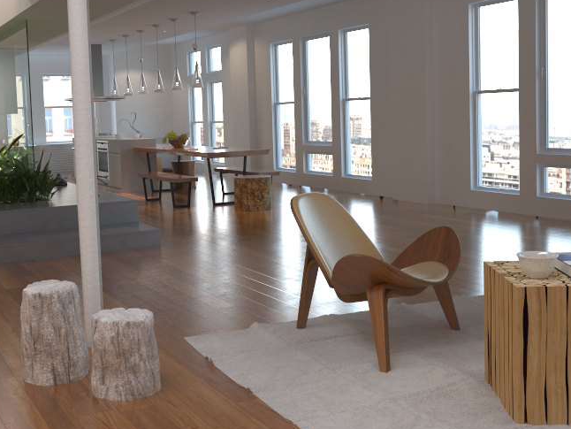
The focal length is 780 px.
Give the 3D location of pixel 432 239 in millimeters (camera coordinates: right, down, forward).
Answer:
(776, 129, 4208)

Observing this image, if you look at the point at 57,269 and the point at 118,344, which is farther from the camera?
the point at 57,269

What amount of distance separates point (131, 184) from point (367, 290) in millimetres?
9084

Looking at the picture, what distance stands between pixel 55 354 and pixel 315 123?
29.6 feet

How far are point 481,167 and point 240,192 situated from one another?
2.82 metres

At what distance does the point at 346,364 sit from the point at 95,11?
5.47 metres

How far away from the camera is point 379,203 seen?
9.82 metres

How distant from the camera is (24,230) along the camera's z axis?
278 inches

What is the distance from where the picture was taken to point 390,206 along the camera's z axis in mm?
9526

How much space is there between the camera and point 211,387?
340 cm

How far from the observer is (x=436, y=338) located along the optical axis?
159 inches

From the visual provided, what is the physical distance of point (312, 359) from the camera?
370 centimetres

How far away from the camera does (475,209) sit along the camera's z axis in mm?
9065

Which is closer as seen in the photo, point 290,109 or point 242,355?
point 242,355

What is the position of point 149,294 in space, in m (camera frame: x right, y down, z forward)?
(-0.89, 0.53, 5.16)

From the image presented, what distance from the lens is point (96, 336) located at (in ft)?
10.7

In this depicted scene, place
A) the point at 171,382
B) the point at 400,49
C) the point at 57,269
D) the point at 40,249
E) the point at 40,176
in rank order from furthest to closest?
the point at 400,49, the point at 40,176, the point at 40,249, the point at 57,269, the point at 171,382

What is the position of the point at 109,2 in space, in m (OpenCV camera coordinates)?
(-1.67, -2.01, 7.25)

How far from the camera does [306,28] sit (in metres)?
12.0

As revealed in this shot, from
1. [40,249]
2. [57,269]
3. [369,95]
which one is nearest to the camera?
[57,269]

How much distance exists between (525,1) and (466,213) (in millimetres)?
2325

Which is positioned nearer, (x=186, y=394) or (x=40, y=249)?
(x=186, y=394)

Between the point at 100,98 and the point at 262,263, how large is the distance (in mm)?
8598
